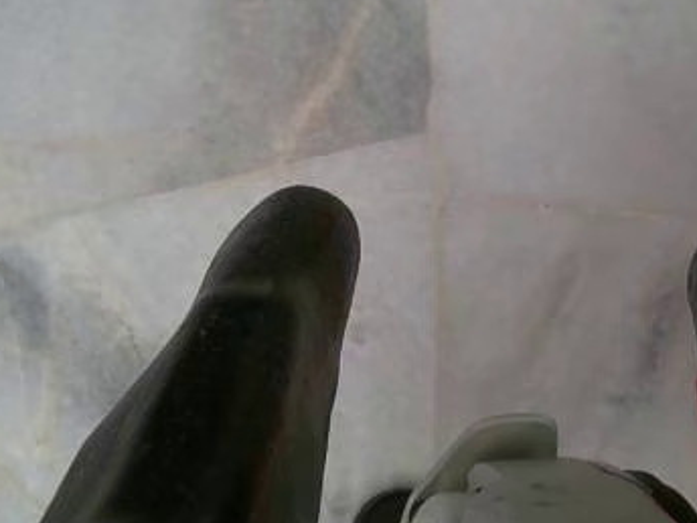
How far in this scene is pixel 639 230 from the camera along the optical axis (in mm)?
613

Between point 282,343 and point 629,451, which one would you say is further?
point 629,451

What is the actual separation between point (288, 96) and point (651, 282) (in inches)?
12.11

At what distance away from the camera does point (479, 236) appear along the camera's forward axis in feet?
1.990

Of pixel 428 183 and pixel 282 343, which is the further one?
pixel 428 183

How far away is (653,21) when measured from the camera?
64.2 cm

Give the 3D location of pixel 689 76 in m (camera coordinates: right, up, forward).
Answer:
(0.277, 0.151, 0.636)

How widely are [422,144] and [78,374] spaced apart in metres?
0.287

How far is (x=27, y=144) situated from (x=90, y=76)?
6.5 centimetres

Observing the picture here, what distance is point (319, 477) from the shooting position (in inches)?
3.31

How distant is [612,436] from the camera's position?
58.9 centimetres

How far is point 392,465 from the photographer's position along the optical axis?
0.580m

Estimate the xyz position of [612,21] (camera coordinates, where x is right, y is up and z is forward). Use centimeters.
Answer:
(21.3, 19.5, 63.9)

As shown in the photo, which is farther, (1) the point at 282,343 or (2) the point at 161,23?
(2) the point at 161,23

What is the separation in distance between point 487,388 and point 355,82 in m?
0.247

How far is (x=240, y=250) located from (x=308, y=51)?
1.833 feet

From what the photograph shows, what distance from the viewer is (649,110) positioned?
24.76 inches

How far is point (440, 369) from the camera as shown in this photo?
1.939 feet

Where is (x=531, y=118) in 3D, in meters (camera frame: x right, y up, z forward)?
(0.141, 0.111, 0.623)

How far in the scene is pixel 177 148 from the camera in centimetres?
61.2

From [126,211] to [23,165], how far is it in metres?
0.078
